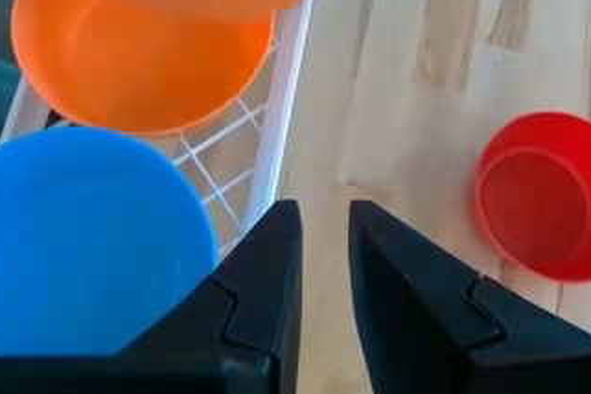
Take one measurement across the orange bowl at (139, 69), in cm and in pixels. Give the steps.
Real span ≈ 11.8 cm
Opposite edges: (13, 4), (238, 94)
Span in the image = √((238 − 13)² + (94 − 4)²) = 242 px
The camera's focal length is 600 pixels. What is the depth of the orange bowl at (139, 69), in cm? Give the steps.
Distance = focal length × real span ÷ span in the image = 600 × 11.8 ÷ 242 = 29.3 cm
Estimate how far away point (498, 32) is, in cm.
49.4
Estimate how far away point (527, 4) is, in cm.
50.3
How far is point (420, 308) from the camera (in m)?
0.073
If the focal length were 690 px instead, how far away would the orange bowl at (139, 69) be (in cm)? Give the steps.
Distance = focal length × real span ÷ span in the image = 690 × 11.8 ÷ 242 = 33.6 cm
